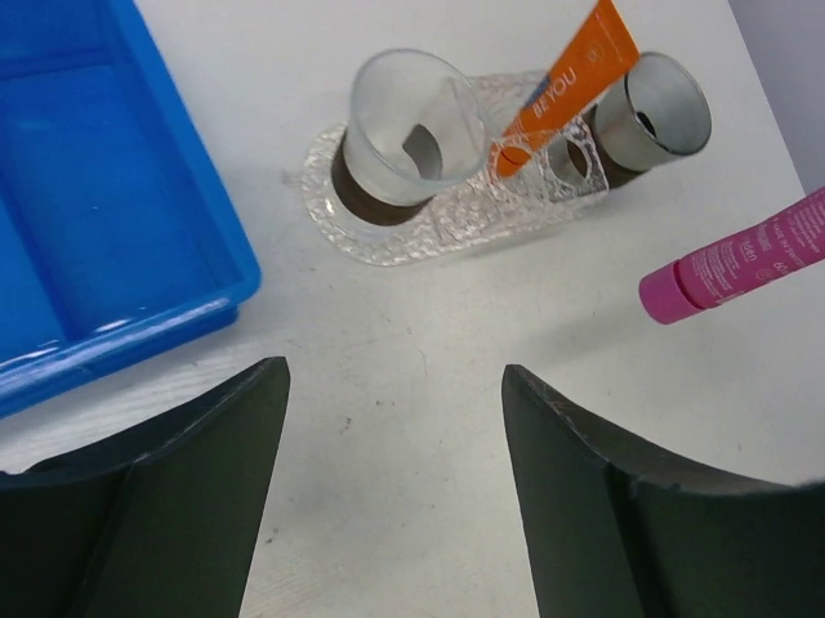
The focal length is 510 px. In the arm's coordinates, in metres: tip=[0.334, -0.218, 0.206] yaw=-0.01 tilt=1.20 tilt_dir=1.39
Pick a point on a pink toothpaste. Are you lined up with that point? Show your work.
Pink toothpaste: at (786, 243)
Spot straight below the gripper: (282, 418)
Error right in the picture ≈ 0.162 m
Error up in the picture ≈ 0.063 m
Picture right, in the arm's axes = (cos(yaw), sin(yaw)) = (cos(-0.01), sin(-0.01)) = (1.000, -0.010)
Picture up, in the arm's axes = (-sin(yaw), cos(yaw)) = (0.010, 1.000)
Move = error right × picture right + error up × picture up = 0.162 × (1.000, -0.010) + 0.063 × (0.010, 1.000) = (0.163, 0.061) m
Target = tip + move = (0.334, -0.218) + (0.163, 0.061) = (0.497, -0.157) m
Length of the move = √(0.163² + 0.061²) = 0.174 m
Lined up (within 0.02 m)? 0.174 ≥ 0.02, so no
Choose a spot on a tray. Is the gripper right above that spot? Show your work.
Tray: at (126, 260)
Spot straight below the gripper: (282, 418)
Error right in the picture ≈ -0.101 m
Error up in the picture ≈ 0.088 m
Picture right, in the arm's axes = (cos(yaw), sin(yaw)) = (cos(-0.01), sin(-0.01)) = (1.000, -0.010)
Picture up, in the arm's axes = (-sin(yaw), cos(yaw)) = (0.010, 1.000)
Move = error right × picture right + error up × picture up = -0.101 × (1.000, -0.010) + 0.088 × (0.010, 1.000) = (-0.100, 0.089) m
Target = tip + move = (0.334, -0.218) + (-0.100, 0.089) = (0.234, -0.129) m
Length of the move = √((-0.100)² + 0.089²) = 0.134 m
Lined up (within 0.02 m)? 0.134 ≥ 0.02, so no
